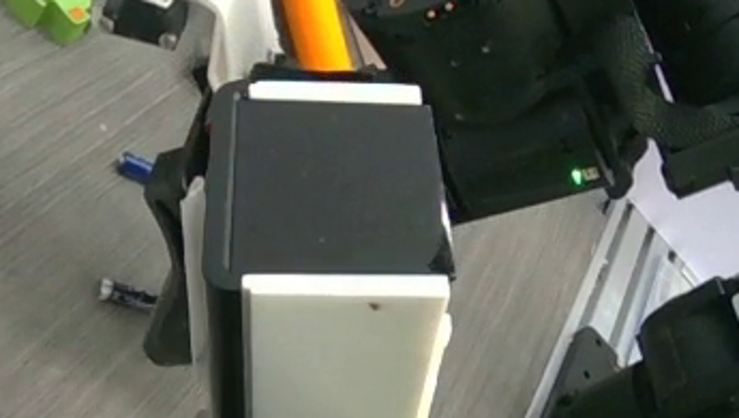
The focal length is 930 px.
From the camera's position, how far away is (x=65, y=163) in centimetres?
44.8

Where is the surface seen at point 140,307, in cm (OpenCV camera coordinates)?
(-10.7, 4.6, 42.8)

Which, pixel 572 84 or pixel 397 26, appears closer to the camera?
pixel 397 26

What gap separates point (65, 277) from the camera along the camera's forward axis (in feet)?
1.350

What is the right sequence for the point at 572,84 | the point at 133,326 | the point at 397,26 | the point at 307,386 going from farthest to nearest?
the point at 133,326, the point at 572,84, the point at 397,26, the point at 307,386

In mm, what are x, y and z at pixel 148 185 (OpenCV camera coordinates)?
(-74, -7, 310)

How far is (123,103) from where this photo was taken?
49.8 centimetres

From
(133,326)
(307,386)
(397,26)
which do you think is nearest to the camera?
(307,386)

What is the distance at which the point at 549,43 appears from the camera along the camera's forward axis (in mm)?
266

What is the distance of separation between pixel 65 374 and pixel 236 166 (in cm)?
32.5

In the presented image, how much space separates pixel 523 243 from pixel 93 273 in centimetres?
36.1

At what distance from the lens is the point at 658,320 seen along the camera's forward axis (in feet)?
1.741

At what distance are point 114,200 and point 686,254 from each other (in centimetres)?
57.4

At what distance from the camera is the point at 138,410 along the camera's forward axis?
1.301 ft

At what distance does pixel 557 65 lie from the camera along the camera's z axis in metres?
0.274

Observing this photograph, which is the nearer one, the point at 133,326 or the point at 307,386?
the point at 307,386

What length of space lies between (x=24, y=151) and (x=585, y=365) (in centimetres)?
39.5

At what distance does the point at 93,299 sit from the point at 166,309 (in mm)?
59

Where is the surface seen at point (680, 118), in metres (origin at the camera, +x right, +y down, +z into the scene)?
(0.090, -0.025, 0.277)

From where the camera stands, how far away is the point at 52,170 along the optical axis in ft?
1.445

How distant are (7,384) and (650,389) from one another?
35.7cm

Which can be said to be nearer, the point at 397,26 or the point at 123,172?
the point at 397,26

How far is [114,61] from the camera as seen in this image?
1.677 ft
